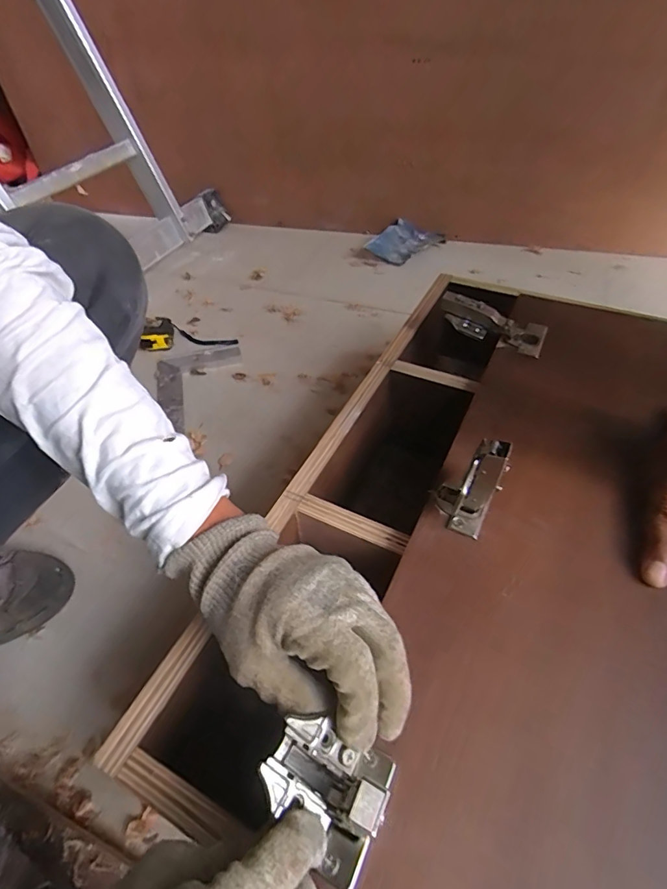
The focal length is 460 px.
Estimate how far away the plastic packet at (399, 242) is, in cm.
101.4
